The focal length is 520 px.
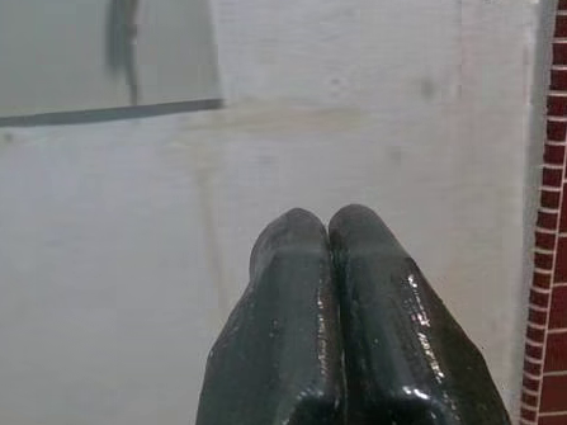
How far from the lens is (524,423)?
52.0cm

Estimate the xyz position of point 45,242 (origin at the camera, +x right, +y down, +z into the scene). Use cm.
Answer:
(-23.0, 2.9, 49.1)

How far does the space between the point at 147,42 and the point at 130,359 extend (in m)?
0.327

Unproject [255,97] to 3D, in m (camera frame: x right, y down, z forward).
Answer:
(-0.023, -0.097, 0.428)

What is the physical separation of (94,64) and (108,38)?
2.5cm

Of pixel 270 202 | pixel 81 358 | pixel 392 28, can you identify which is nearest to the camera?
pixel 392 28

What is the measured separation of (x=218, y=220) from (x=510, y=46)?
0.943 feet

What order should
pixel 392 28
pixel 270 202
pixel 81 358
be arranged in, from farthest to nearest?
1. pixel 81 358
2. pixel 270 202
3. pixel 392 28

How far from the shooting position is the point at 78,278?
0.506m

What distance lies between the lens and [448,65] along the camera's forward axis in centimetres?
41.3

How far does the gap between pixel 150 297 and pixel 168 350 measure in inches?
2.60

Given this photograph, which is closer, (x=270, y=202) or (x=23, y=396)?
(x=270, y=202)

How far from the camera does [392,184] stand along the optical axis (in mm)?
455

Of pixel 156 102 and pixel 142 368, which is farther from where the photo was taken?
pixel 142 368

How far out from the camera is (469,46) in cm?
40.7

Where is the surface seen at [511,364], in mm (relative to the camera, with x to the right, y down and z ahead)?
(231, 153, 519)

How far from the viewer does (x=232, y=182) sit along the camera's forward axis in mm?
459

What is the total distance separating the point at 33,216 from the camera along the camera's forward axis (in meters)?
0.480

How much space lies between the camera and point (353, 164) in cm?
44.9

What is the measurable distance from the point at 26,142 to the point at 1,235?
10.2 centimetres

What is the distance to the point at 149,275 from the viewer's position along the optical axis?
0.501m

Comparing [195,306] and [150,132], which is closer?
[150,132]
